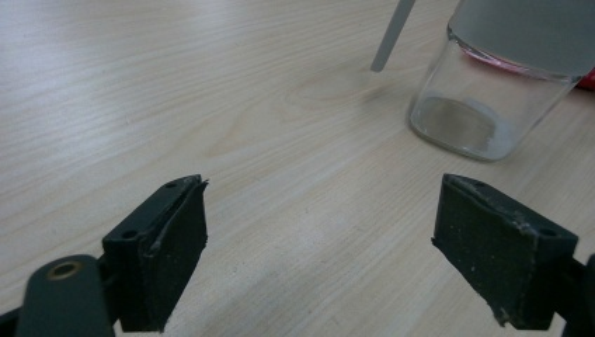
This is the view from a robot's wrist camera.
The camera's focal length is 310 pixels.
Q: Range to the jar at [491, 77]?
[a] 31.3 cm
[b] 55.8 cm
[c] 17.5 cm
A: c
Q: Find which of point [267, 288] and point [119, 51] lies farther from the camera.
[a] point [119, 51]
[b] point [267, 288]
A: a
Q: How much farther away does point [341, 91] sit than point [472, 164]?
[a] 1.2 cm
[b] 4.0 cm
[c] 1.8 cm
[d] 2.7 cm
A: b
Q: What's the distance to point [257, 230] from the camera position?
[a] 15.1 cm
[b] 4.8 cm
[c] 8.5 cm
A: a
